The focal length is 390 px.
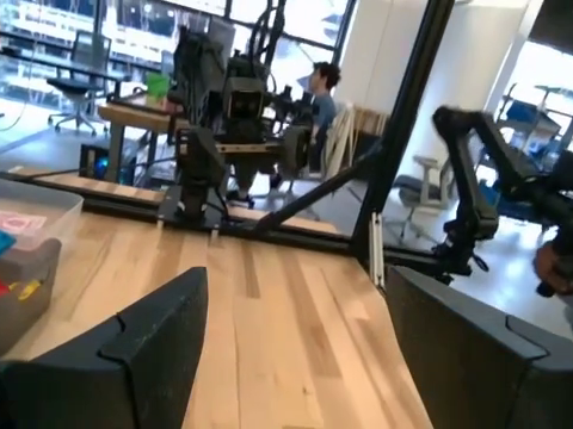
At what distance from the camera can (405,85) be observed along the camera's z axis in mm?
734

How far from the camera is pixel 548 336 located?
0.223ft

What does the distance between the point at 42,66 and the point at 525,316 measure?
527.9 centimetres

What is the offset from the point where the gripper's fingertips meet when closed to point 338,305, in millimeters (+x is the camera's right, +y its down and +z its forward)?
(79, 129, 526)

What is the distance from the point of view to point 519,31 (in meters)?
4.335

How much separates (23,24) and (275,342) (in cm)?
491.8

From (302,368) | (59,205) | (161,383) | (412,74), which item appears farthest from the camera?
(412,74)

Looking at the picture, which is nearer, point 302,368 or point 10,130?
point 302,368

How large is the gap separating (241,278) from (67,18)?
4.575m

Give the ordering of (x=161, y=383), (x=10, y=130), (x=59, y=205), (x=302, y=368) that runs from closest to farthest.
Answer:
(x=161, y=383), (x=302, y=368), (x=59, y=205), (x=10, y=130)

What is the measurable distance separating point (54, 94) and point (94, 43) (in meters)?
0.823

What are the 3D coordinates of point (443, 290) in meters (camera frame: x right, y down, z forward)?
(0.036, 0.017, 0.089)

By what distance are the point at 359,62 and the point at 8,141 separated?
12.547ft

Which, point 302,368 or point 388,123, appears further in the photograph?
point 388,123

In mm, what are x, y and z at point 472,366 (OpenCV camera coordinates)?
(34, 28, 72)

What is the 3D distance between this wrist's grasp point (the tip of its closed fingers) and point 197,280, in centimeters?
3.2

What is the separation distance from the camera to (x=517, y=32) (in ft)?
14.174

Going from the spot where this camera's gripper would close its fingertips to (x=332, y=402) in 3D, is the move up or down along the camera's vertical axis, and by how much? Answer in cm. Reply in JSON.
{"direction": "down", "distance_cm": 19.1}

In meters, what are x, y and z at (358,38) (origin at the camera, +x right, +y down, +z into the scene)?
(0.829, -2.033, 4.510)

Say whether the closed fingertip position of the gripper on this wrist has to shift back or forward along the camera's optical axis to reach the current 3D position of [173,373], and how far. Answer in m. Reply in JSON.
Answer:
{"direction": "back", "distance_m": 0.034}

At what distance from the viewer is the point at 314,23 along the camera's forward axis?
14.425 ft

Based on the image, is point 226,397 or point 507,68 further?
point 507,68

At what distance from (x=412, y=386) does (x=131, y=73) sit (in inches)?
178.53

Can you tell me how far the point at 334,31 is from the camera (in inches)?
175.37

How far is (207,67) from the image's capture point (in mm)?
686

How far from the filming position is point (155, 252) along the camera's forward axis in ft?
2.125

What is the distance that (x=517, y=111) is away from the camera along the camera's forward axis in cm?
465.8
